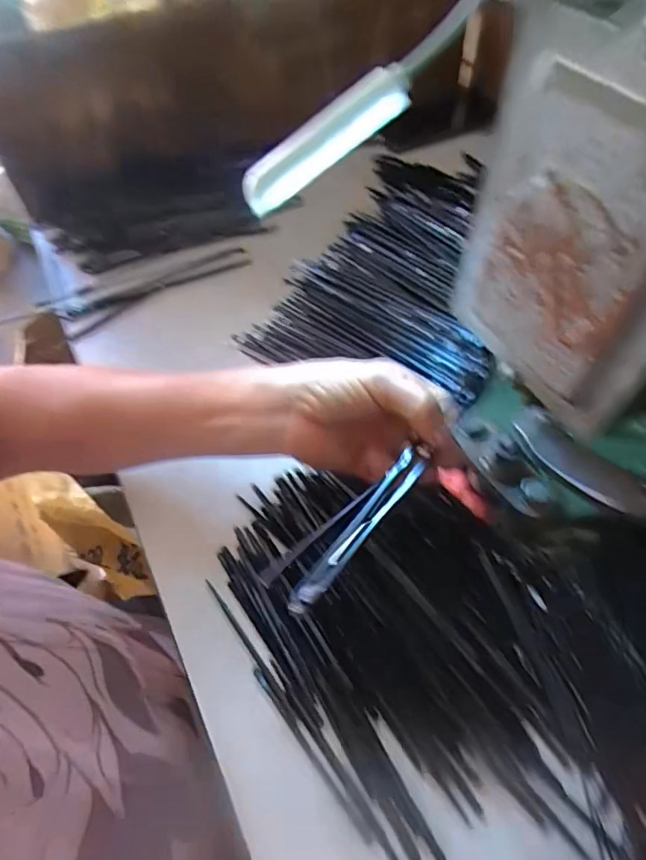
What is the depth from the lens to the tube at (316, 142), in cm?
22.9
